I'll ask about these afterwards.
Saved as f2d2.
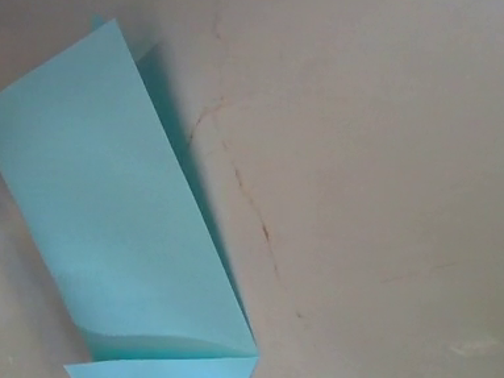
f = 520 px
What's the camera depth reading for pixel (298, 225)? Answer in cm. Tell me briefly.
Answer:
The camera is 12.5 cm from pixel (298, 225).
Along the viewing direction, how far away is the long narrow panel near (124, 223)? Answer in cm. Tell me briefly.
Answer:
17.9 cm from the camera.
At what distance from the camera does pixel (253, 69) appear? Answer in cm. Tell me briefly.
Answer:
It's roughly 12.2 cm from the lens.
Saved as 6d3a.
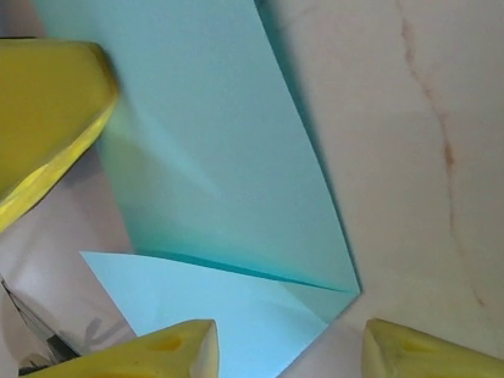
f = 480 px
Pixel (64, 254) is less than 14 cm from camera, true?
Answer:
no
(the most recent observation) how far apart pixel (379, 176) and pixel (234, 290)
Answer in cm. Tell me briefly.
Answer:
My estimate is 6.5 cm.
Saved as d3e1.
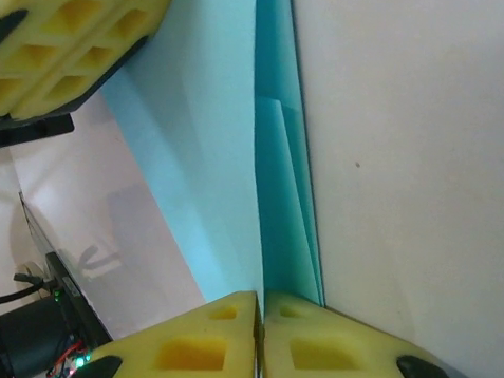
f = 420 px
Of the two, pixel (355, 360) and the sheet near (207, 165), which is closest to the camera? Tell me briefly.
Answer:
Closer: pixel (355, 360)
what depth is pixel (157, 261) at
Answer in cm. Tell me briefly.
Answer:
Roughly 16.6 cm from the viewpoint.
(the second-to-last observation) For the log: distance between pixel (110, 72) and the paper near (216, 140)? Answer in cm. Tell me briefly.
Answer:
I'd say 3.8 cm.
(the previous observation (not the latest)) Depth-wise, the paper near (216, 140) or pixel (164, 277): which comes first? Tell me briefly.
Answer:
Should be the paper near (216, 140).
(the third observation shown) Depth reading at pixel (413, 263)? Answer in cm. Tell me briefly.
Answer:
Approximately 6.2 cm.
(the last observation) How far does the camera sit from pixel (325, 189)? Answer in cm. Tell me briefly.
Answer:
Somewhere near 7.3 cm.
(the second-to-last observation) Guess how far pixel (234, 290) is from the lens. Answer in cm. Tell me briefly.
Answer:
Approximately 12.6 cm.
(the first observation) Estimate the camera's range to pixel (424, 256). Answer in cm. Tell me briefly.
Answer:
10.1 cm, roughly.
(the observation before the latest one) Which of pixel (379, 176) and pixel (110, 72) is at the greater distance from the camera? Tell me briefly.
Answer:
Pixel (110, 72).
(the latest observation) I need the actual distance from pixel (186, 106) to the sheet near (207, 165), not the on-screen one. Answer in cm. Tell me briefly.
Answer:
approx 1.5 cm
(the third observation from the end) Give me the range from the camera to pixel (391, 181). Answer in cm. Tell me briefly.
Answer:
Its depth is about 10.3 cm.
